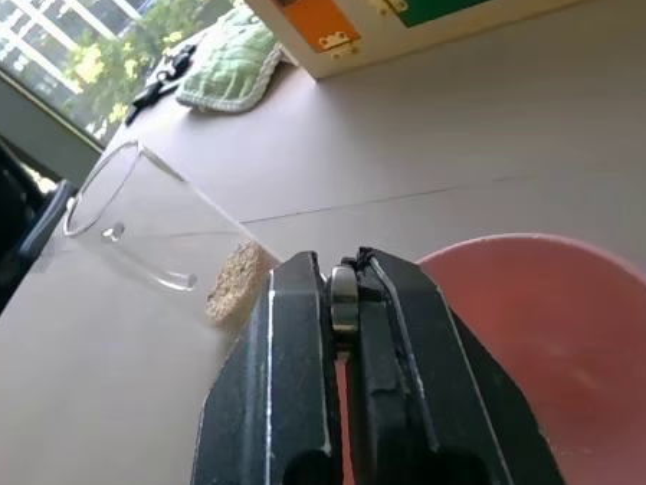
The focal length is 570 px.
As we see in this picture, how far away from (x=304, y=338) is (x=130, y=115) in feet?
2.413

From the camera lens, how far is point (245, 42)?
55.3 cm

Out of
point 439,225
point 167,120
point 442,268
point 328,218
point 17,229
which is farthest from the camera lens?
point 17,229

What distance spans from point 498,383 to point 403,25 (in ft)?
1.128

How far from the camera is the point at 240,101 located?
538 millimetres

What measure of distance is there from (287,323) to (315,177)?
329 millimetres

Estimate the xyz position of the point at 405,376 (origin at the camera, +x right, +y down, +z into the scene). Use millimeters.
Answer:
(9, 16, 67)

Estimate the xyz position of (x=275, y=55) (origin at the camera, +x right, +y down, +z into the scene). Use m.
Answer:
(-0.044, -0.175, 0.528)

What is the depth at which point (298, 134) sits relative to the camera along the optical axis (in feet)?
1.470

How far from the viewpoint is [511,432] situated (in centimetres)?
6.3

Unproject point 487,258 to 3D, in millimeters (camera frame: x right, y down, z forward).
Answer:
(58, 6, 209)

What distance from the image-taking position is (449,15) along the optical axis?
0.349 meters

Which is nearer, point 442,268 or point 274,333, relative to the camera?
point 274,333

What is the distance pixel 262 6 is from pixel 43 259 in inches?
19.68

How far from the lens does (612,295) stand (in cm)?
17.8

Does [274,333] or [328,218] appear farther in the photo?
[328,218]

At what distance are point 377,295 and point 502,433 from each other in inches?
1.01

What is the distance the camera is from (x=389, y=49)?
39.7 centimetres

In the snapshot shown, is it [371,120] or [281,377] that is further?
[371,120]

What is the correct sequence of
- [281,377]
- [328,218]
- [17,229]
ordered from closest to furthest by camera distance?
[281,377], [328,218], [17,229]

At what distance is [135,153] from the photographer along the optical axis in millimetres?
311

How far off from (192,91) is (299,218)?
28.8 cm

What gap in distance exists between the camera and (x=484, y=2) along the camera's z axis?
0.331m
